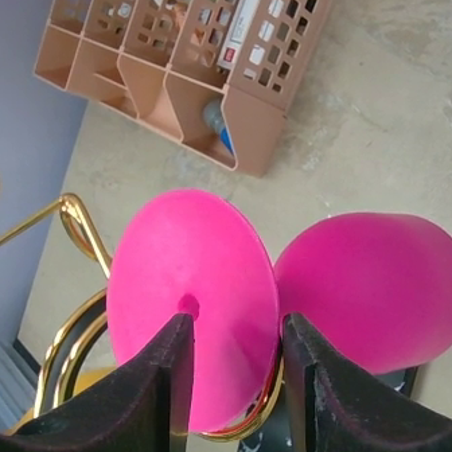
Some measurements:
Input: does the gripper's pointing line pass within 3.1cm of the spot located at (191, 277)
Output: yes
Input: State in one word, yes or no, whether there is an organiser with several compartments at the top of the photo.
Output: Yes
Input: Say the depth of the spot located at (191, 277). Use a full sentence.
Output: As far as I can tell, the spot located at (191, 277) is 16.7cm from the camera.
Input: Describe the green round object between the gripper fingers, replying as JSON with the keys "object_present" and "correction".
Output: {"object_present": false, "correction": "The round object between the gripper fingers is bright pink, not green."}
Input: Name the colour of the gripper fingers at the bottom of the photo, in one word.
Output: Black
